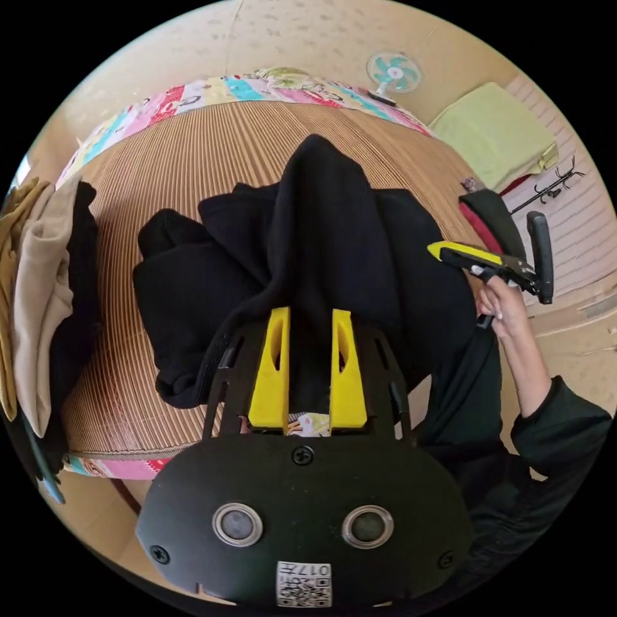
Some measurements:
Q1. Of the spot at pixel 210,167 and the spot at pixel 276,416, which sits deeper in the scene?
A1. spot at pixel 210,167

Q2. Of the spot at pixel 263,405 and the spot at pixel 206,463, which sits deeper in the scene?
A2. spot at pixel 263,405

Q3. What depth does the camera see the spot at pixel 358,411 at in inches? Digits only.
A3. 2.5

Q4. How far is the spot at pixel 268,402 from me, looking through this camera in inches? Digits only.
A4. 2.6

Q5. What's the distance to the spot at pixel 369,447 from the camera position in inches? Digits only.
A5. 1.8

